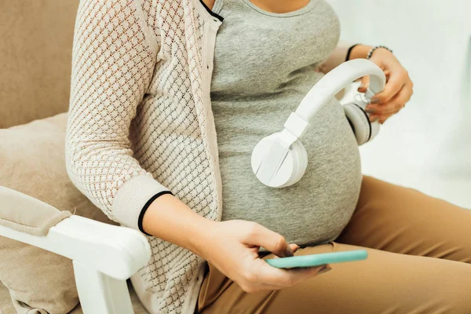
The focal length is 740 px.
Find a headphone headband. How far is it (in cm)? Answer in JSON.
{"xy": [330, 93], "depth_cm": 91.8}
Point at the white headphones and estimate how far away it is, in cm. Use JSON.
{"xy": [286, 144], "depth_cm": 92.9}
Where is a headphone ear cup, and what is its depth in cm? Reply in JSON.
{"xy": [359, 122], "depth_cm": 116.0}
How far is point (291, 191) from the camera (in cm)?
101.3
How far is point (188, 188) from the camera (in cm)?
100.3
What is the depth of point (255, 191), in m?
1.004
